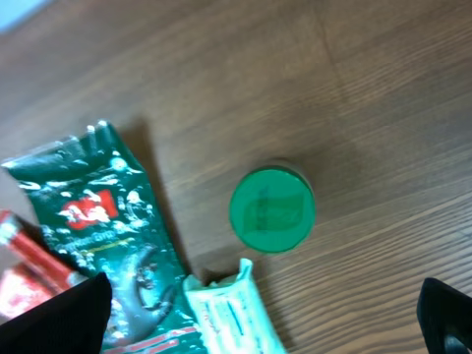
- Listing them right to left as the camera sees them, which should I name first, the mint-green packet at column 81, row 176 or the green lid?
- The green lid.
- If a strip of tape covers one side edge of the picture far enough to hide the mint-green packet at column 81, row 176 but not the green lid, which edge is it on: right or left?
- Left.
